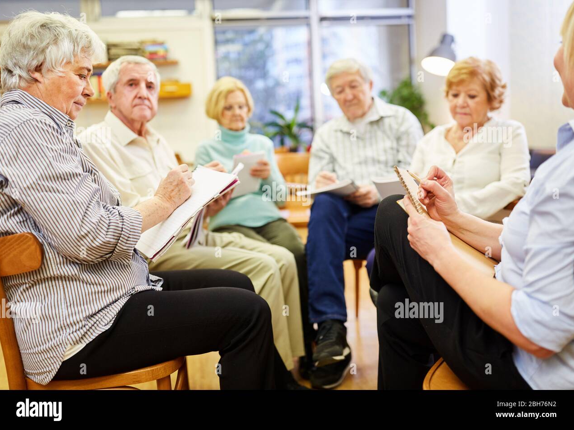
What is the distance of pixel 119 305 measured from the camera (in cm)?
118

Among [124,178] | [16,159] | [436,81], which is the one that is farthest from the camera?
[436,81]

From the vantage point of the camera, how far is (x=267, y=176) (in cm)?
238

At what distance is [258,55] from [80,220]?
16.2 feet

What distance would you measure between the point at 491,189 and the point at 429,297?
3.67 feet

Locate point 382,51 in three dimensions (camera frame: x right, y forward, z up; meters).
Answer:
(1.08, 5.78, 1.86)

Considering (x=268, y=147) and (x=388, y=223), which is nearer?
(x=388, y=223)

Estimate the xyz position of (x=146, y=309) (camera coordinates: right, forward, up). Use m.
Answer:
(-0.33, 1.19, -0.22)

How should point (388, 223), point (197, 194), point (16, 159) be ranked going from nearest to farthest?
point (16, 159) → point (388, 223) → point (197, 194)

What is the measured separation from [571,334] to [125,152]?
1.54 meters

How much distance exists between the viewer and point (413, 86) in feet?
17.3

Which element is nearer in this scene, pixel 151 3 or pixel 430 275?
pixel 430 275

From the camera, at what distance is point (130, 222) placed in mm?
1159

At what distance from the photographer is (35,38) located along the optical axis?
1152 millimetres

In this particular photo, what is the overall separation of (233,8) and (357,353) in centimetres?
440

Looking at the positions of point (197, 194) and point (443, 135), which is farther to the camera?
point (443, 135)

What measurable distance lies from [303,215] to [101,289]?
192 cm

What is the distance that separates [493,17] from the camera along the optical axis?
3.96m

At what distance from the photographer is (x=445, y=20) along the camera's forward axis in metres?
4.75

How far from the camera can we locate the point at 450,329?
3.36ft

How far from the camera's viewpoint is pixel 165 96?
532cm

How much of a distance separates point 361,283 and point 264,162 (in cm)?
128

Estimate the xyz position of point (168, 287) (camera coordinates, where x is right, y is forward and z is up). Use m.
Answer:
(-0.35, 1.51, -0.22)
